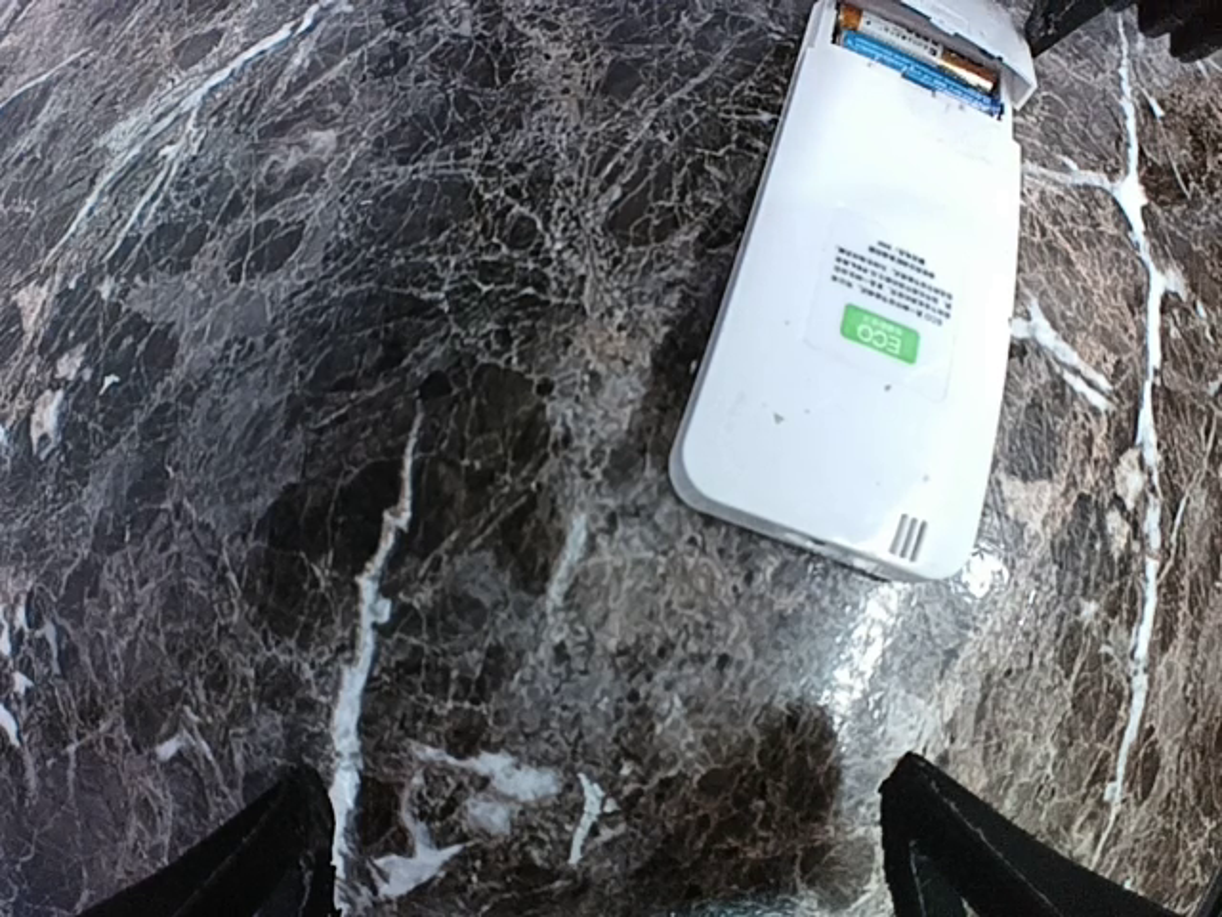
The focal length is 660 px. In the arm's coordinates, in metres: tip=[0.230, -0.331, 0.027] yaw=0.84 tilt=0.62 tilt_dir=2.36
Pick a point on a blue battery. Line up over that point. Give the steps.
Blue battery: at (919, 71)
Spot straight below the gripper: (607, 781)
Gap right in the picture: about 0.074 m
Gap up in the picture: about 0.145 m
Picture right, in the arm's axes = (cos(yaw), sin(yaw)) = (cos(0.84), sin(0.84)) = (0.667, 0.745)
Picture up, in the arm's axes = (-sin(yaw), cos(yaw)) = (-0.745, 0.667)
Move = gap right * picture right + gap up * picture up = 0.074 * (0.667, 0.745) + 0.145 * (-0.745, 0.667) = (-0.059, 0.152) m
Goal = tip + move = (0.230, -0.331) + (-0.059, 0.152) = (0.171, -0.179) m
Length of the move = sqrt((-0.059)^2 + 0.152^2) = 0.163 m
Lined up to begin with (within 0.02 m)? 0.163 >= 0.02, so no
